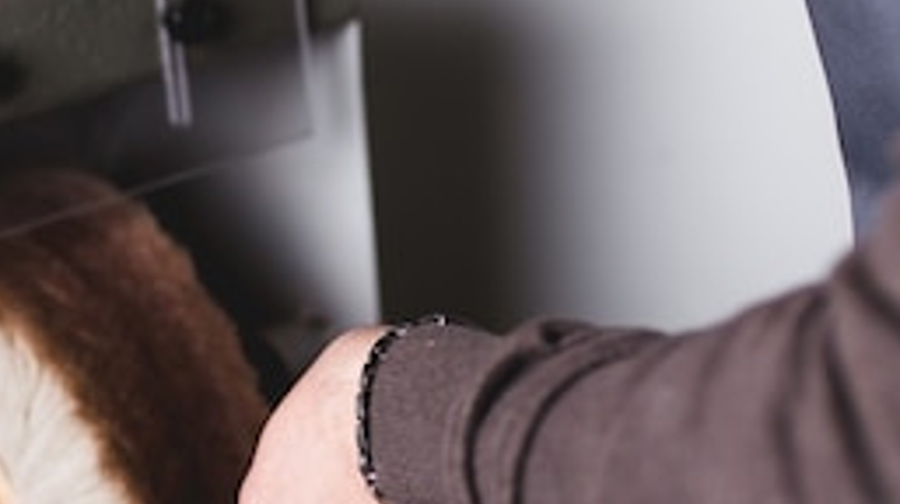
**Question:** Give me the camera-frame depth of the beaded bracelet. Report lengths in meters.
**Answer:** 1.08 metres.

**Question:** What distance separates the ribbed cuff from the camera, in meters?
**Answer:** 1.06 metres.

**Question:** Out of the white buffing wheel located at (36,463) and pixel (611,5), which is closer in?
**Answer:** The white buffing wheel located at (36,463).

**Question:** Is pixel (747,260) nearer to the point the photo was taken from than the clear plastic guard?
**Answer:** No.

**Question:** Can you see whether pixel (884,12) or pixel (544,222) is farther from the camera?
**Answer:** Pixel (544,222).

